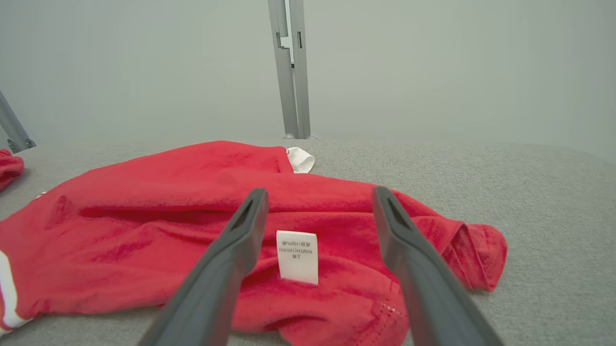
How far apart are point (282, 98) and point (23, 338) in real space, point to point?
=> roughly 63.4 cm
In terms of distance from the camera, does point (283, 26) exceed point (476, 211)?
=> yes
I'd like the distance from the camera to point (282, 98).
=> roughly 70.5 cm
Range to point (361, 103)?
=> roughly 67.2 cm
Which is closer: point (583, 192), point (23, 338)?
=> point (23, 338)
